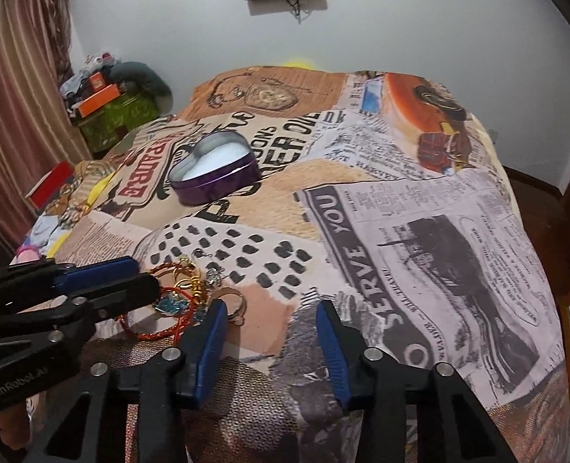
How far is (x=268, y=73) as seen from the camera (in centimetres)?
64.6

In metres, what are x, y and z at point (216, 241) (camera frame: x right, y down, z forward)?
(-0.051, 0.007, 0.180)

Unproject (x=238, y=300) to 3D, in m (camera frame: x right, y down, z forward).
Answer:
(-0.026, 0.040, 0.138)

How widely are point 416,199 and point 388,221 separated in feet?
0.18

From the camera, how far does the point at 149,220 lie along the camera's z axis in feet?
0.83

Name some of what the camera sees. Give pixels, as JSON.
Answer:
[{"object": "striped curtain", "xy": [7, 112]}, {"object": "floor", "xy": [537, 197]}]

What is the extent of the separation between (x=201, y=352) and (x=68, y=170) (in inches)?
53.29

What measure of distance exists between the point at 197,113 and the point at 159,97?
53.53 inches

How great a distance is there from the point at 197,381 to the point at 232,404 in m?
0.03

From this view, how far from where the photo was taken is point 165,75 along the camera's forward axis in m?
1.32

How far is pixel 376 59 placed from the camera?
1.03 m

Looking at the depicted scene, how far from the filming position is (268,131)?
334 millimetres

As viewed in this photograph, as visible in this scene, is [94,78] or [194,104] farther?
[94,78]

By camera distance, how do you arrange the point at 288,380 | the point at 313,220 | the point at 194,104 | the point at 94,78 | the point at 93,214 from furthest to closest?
the point at 94,78, the point at 194,104, the point at 93,214, the point at 313,220, the point at 288,380

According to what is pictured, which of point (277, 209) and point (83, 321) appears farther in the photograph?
point (277, 209)

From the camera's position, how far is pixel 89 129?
47.48 inches

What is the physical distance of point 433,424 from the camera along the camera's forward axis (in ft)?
0.15

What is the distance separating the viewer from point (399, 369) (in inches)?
2.62
